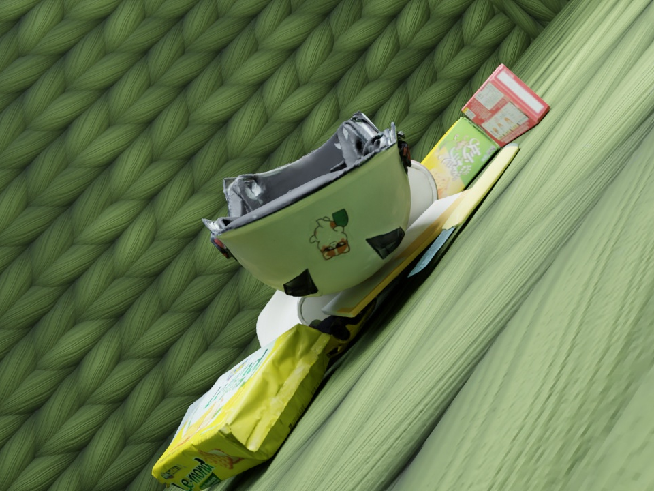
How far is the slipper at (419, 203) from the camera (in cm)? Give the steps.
Edge pixels: (429, 173), (305, 323)
Real size across the line of sight ≈ 26.5 cm
Size in the image = sqrt((429 - 305)^2 + (323 - 173)^2) = 195 px
Focal length ≈ 630 px
Depth = focal length * real size / size in the image = 630 * 26.5 / 195 = 85.6 cm
